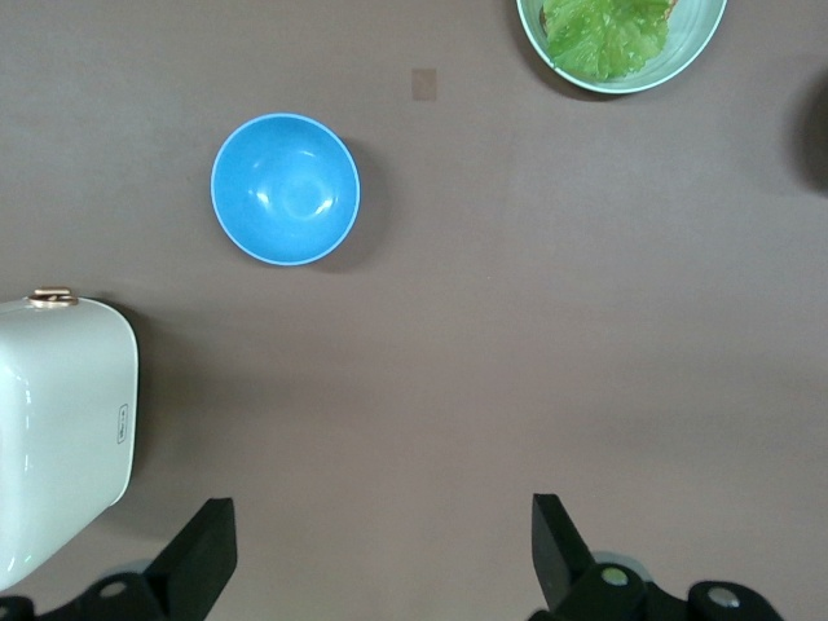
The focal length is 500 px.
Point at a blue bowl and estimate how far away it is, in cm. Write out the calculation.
Location: (286, 177)
Edge pixels: (285, 113), (285, 264)
Apparent size = 264 − 113 = 151 px
Actual size ≈ 13.7 cm
Distance = focal length × actual size / apparent size = 500 × 13.7 / 151 = 45.4 cm
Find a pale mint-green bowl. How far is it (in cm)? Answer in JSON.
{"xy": [694, 20], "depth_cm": 47.0}
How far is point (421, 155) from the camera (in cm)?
50.2
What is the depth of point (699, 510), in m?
0.572
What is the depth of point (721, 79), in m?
0.491
